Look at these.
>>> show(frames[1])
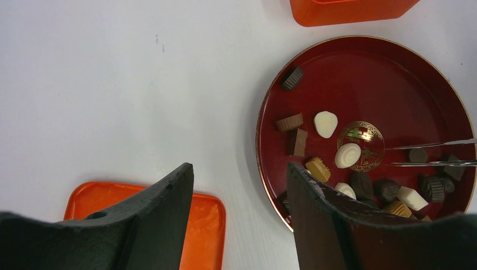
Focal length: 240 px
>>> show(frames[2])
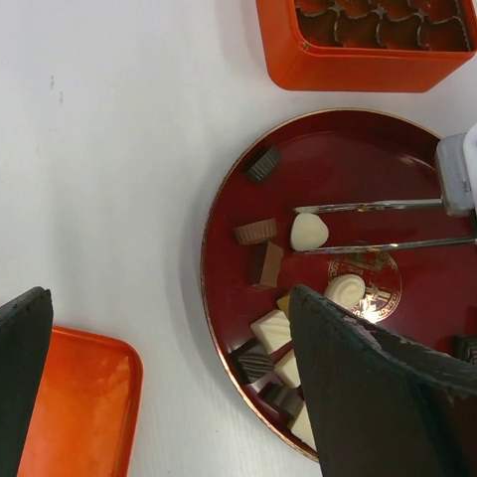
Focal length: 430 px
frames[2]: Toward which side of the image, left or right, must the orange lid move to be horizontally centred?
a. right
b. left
a
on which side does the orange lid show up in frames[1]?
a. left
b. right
a
